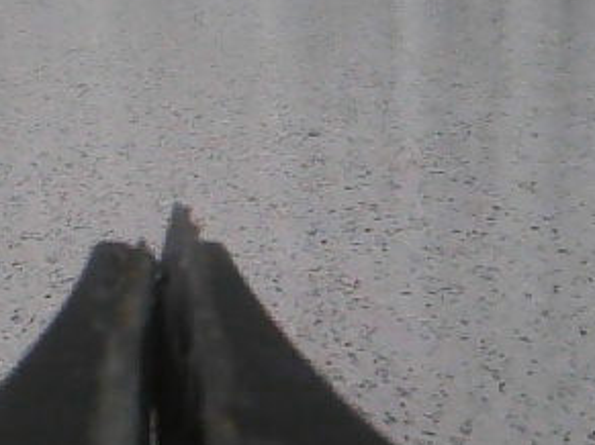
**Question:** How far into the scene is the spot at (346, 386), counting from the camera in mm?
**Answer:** Roughly 281 mm.

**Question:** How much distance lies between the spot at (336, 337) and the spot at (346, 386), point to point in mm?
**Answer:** Roughly 23 mm.

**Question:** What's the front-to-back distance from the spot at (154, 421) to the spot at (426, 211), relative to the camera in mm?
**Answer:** Roughly 266 mm.

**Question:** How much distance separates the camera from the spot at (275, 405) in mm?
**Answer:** Roughly 85 mm.

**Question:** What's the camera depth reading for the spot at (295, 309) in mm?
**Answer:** Roughly 314 mm.

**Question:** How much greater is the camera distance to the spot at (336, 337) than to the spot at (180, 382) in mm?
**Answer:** Roughly 202 mm.

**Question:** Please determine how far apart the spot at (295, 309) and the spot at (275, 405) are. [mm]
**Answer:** Roughly 230 mm.

